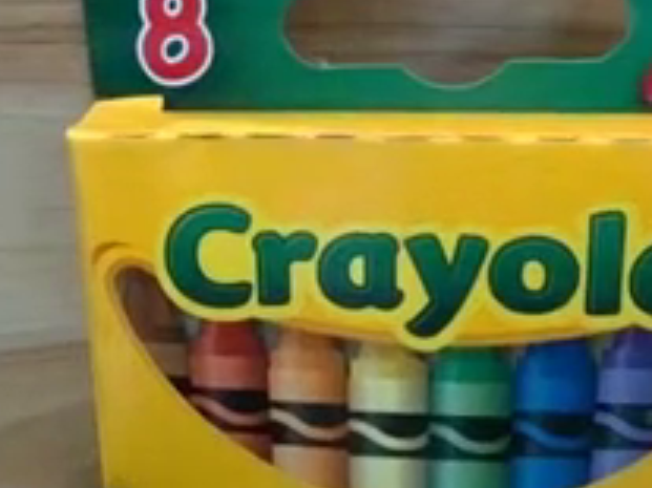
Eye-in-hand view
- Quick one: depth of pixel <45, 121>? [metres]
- Approx. 0.108 metres.
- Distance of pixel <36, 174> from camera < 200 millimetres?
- Yes.
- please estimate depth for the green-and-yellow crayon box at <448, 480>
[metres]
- Approx. 0.095 metres.
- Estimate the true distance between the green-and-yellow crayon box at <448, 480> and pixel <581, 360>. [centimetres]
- Approx. 1.7 centimetres.
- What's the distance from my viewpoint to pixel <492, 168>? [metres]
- Approx. 0.087 metres.
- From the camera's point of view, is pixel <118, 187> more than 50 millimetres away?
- Yes.
